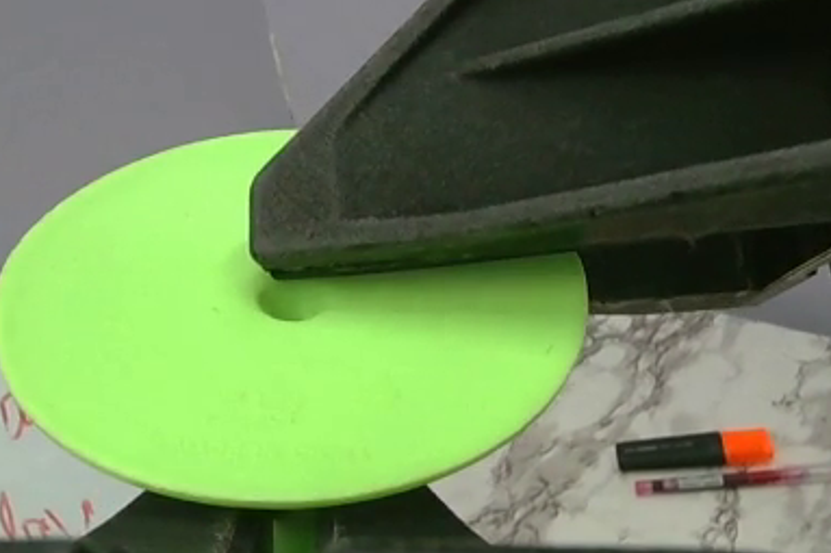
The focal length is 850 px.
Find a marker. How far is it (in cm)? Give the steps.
Pixel: (714, 447)
Edge pixels: (616, 455), (772, 446)
Size in pixels = sqrt((772 - 616)^2 + (455 - 446)^2) = 156 px
Actual size: about 10.6 cm
Distance from the camera = focal length * actual size / size in pixels = 850 * 10.6 / 156 = 57.8 cm
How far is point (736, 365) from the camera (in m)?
0.678
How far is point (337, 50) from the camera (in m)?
0.853
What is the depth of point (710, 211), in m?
0.097
